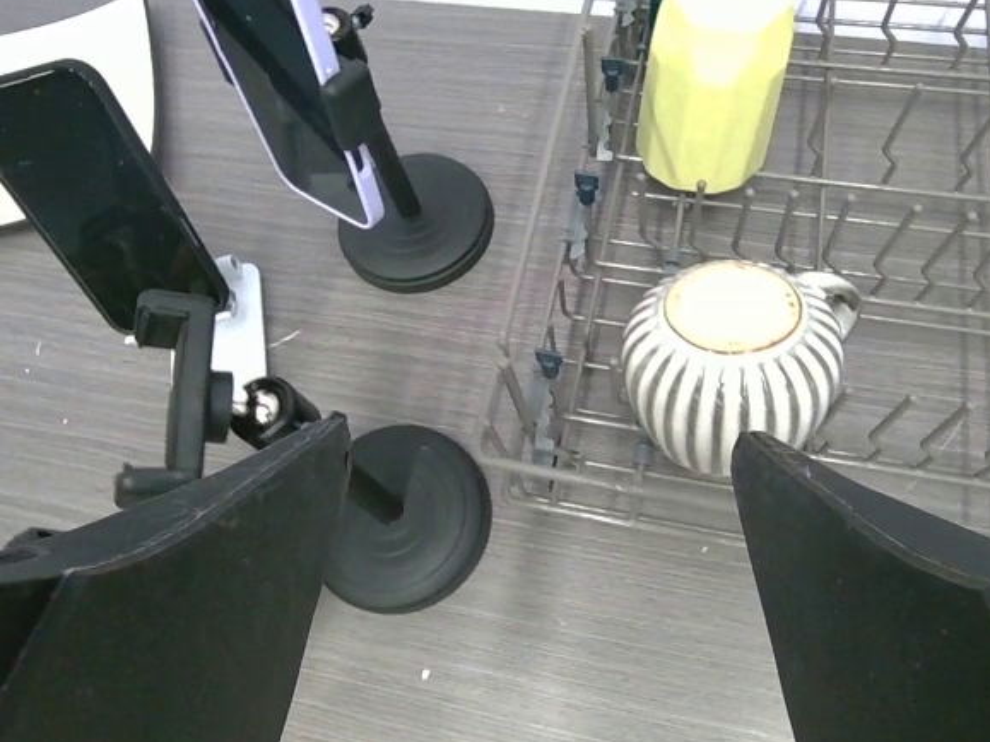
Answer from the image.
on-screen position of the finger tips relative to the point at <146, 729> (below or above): above
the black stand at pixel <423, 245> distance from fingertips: 0.337 m
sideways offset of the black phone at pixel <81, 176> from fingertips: 0.247 m to the left
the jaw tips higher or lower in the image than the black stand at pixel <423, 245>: lower
